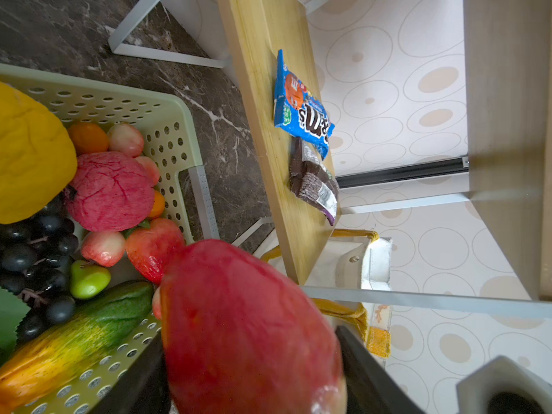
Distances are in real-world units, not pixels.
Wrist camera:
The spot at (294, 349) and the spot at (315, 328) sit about 0.010m from each other.
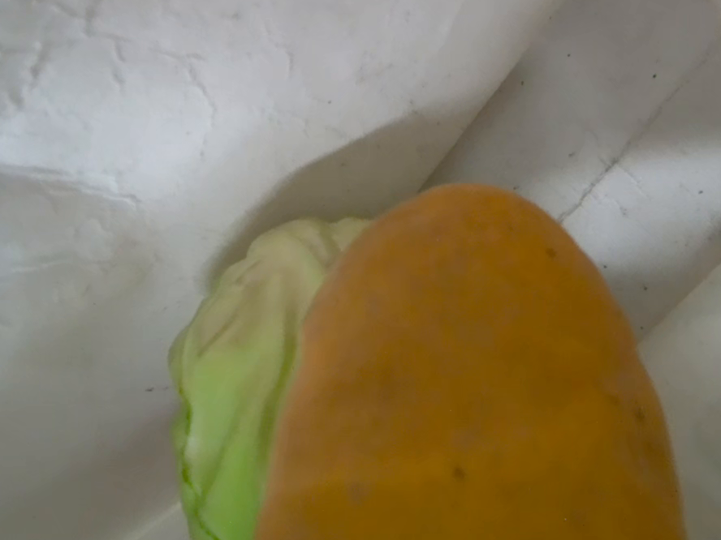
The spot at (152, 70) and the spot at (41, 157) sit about 0.027m from each other.
